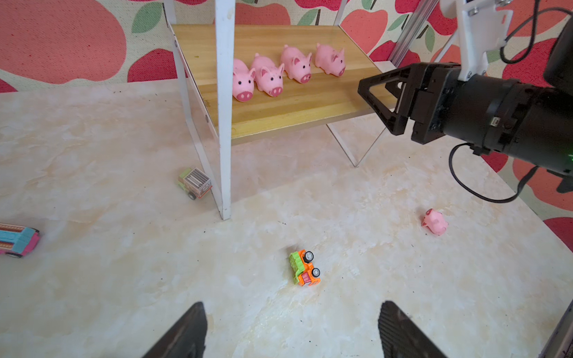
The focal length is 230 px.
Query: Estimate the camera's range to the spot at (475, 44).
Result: 0.206 meters
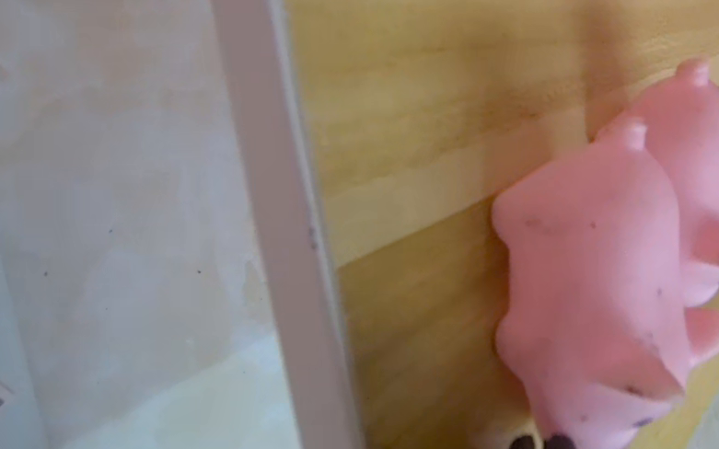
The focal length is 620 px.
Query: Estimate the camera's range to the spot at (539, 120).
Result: 0.107 meters
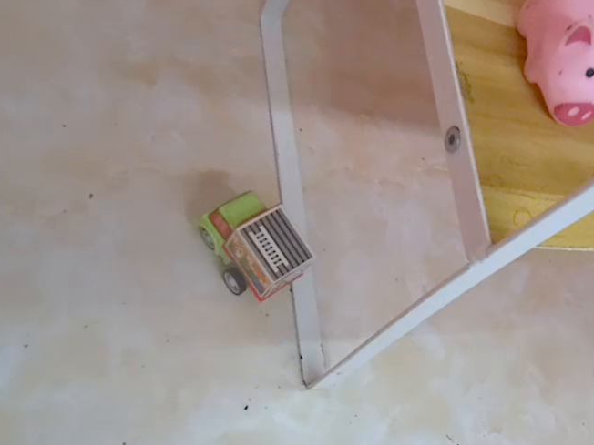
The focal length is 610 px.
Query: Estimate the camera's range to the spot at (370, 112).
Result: 0.390 meters
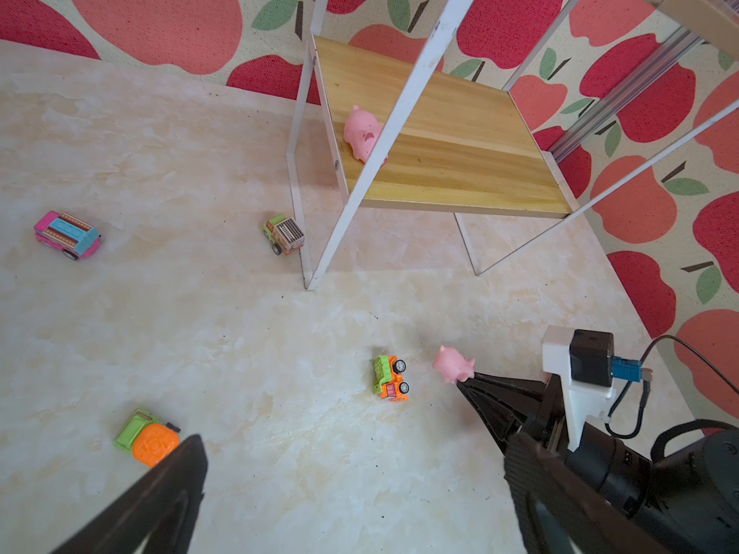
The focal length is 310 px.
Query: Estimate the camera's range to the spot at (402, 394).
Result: 0.344 meters
